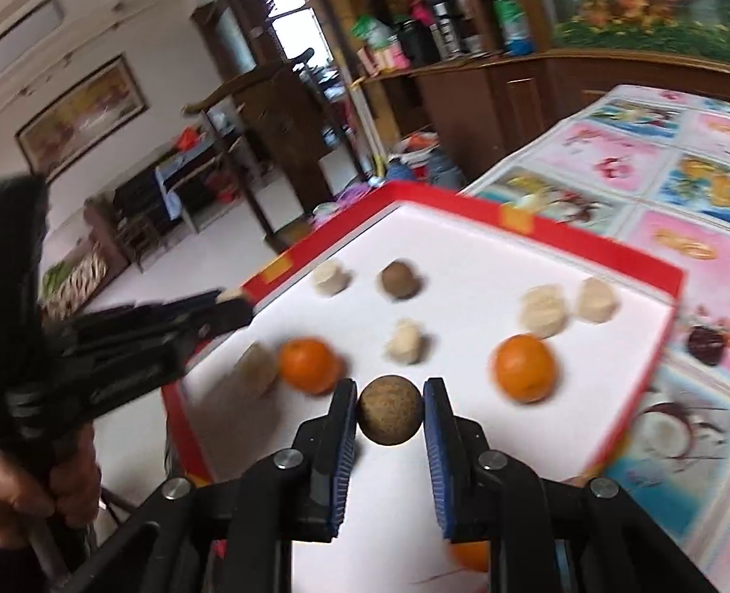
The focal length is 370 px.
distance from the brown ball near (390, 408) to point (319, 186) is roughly 105 cm
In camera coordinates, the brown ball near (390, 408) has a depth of 11 cm.
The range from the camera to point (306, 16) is 395 cm.
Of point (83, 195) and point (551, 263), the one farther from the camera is point (83, 195).
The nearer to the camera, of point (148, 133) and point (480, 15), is point (480, 15).
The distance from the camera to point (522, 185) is 30 cm.
